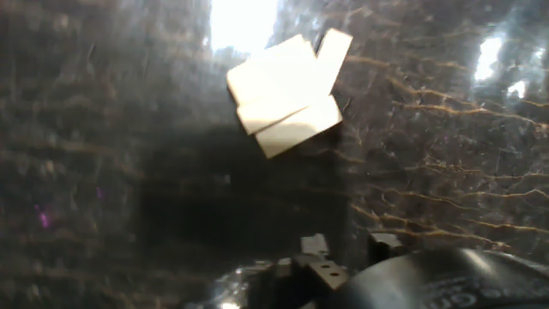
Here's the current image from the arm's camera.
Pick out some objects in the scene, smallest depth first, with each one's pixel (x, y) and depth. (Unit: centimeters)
1. light wooden block: [252, 80], 31.6 cm
2. light wooden block: [334, 46], 38.1 cm

